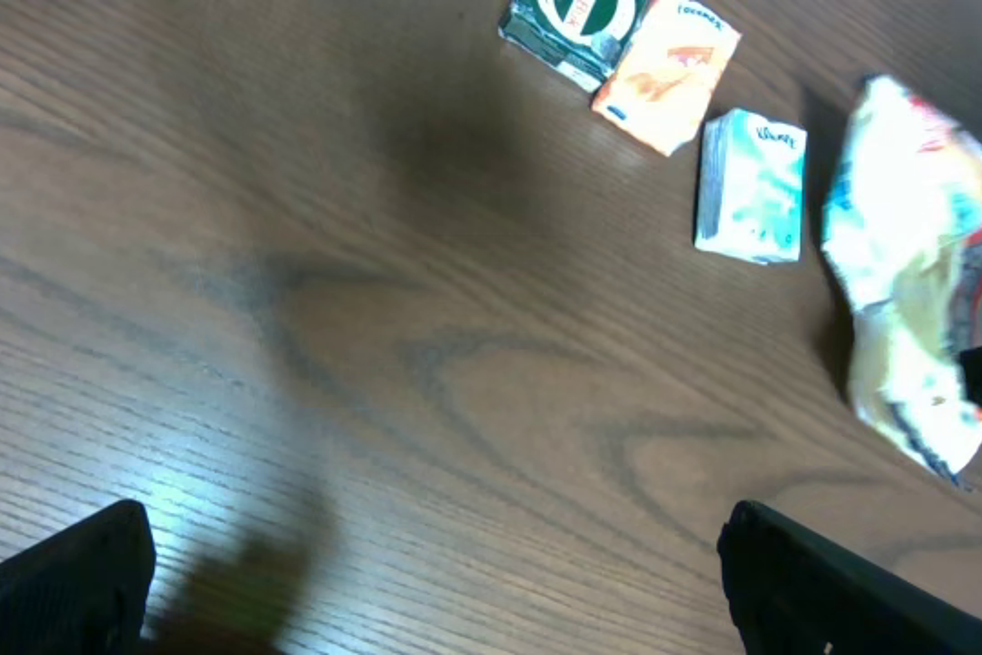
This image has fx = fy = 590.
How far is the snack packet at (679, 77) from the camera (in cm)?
31.7
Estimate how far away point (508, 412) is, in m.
0.295
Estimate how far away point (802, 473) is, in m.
0.340
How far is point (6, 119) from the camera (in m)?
0.246
